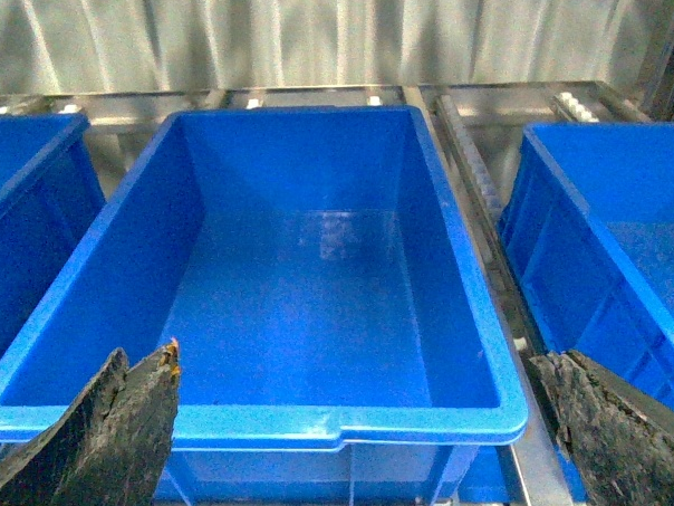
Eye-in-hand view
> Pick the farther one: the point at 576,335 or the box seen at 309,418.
The point at 576,335
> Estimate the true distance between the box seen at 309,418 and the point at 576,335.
32.8 cm
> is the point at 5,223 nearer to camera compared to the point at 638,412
No
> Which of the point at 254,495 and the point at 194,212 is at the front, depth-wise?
The point at 254,495
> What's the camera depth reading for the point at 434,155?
55.2 cm
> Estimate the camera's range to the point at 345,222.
73.1 cm
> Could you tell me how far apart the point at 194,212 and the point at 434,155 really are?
37.3 cm
